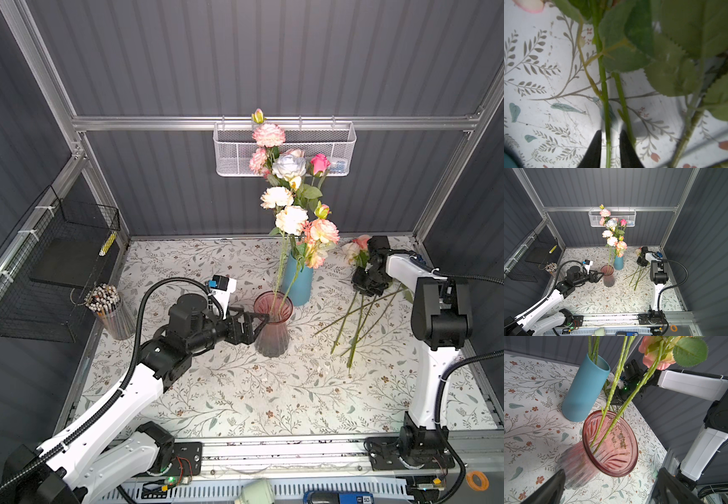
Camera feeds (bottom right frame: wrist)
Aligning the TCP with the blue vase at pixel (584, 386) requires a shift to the left.
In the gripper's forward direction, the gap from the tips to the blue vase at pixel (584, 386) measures 206 mm.
